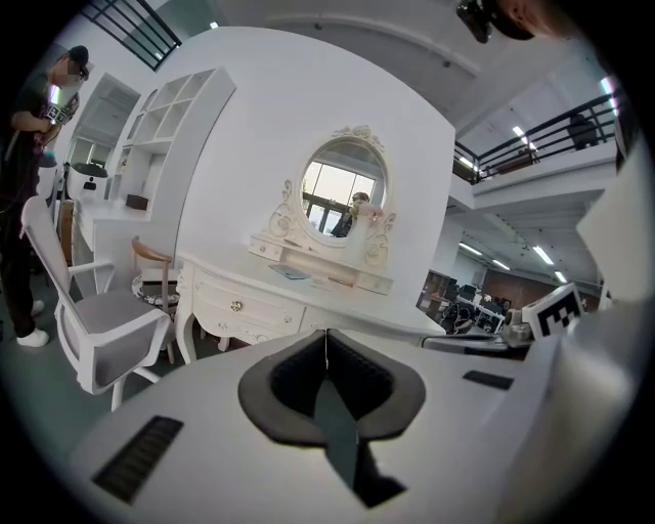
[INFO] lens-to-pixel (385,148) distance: 72.3 cm
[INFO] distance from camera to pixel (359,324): 42.8 cm
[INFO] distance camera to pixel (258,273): 47.4 cm
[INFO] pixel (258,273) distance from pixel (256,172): 64.3 cm
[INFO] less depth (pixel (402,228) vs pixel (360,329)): pixel (360,329)
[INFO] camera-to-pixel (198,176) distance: 78.4 cm
